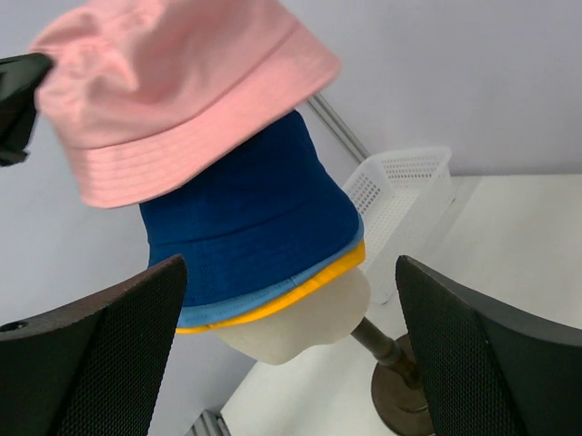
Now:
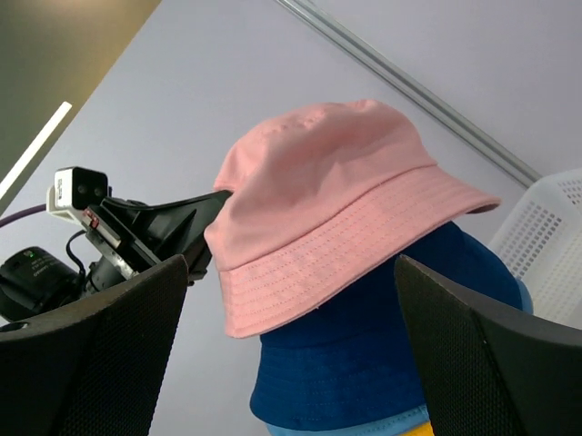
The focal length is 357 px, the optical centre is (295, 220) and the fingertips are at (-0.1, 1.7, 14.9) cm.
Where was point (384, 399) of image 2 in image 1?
[266, 273]
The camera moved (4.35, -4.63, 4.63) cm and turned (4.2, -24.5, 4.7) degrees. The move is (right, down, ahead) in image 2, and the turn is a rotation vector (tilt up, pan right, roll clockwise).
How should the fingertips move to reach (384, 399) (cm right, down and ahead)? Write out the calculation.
In image 1: (266, 273)
Lens distortion: small
Corrected for the turn = (266, 273) rotated by (-4.2, 24.5, -4.7) degrees = (431, 300)
Parallax in y = 300 - 399 = -99 px
Pixels from centre = 300 - 220 = 80 px
Depth = (focal length * move down - pixels from centre * move ahead) / parallax = (357 * (-4.63) - 80 * 4.63) / (-99) = (-1652.91 - 370.4) / (-99) = -2023.31 / (-99) = 20.4 cm
Right of the camera ≈ 5.1 cm
Down from the camera ≈ 10.4 cm
From the fingertips = (right, down, depth) - fingertips = (5.1, 10.4, 20.4) - (-0.1, 1.7, 14.9) = (5.2, 8.7, 5.5) cm
Would closing now pinch that exact spot? no
